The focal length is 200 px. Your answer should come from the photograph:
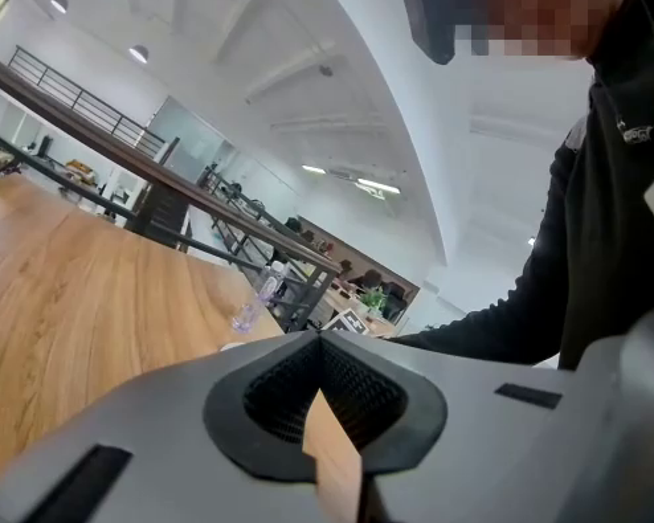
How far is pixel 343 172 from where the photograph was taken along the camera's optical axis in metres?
4.496

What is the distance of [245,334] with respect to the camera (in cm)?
46.2

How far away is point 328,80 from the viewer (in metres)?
2.385

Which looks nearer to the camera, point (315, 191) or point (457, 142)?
point (457, 142)

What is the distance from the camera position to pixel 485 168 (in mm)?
2194

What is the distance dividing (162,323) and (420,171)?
1759 millimetres

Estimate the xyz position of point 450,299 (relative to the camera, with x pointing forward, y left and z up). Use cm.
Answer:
(340.0, -227.0, -75.3)

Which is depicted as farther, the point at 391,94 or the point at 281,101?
the point at 281,101

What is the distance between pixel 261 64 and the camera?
107.61 inches

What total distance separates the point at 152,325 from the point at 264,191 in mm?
6015

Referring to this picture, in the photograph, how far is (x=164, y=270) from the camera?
1.359 ft

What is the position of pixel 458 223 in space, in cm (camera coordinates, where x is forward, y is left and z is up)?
(280.7, -208.2, 55.5)

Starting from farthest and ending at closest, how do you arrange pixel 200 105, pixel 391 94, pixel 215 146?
pixel 215 146 > pixel 200 105 > pixel 391 94

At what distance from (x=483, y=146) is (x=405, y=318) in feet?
10.452

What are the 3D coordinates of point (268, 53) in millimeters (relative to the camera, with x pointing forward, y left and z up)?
(2406, 1063, 3744)

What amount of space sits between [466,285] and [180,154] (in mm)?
7915

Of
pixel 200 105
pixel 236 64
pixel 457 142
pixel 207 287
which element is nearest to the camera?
pixel 207 287

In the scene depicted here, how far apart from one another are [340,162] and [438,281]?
144.54 inches

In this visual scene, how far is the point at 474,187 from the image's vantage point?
2.649m

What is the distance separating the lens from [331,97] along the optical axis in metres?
2.745

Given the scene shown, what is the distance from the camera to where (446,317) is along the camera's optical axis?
3397mm

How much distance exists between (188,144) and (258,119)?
230.4 cm

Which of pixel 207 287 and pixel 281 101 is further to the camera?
pixel 281 101
